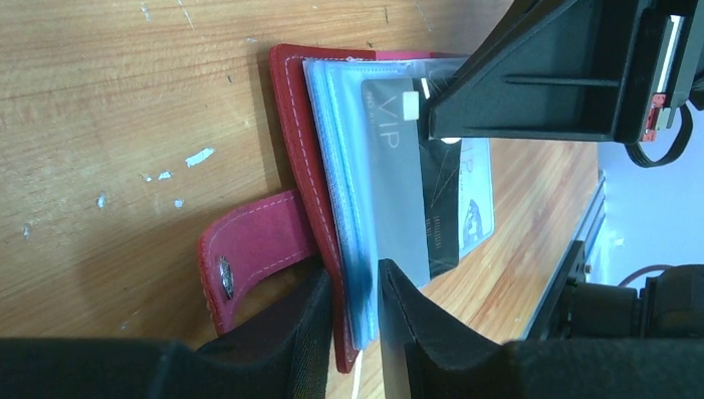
Estimate how far from the lens pixel (x=243, y=210) is. Measure in millimeters. Leave out the unit.
120
does pixel (x=373, y=149) exceed 90mm in distance from the camera
Return a boolean.
True
Which of the two, pixel (x=700, y=148) or pixel (x=448, y=77), is further from the camera?
pixel (x=700, y=148)
What's the camera's distance to pixel (x=3, y=28)? Measure in millimeters. Leave out the unit.
80
Which one's nearer, pixel (x=21, y=321) or pixel (x=538, y=193)?
pixel (x=21, y=321)
Any idea how far pixel (x=373, y=149) is from pixel (x=21, y=321)? Measure in millimeters. Leave out the unit.
108
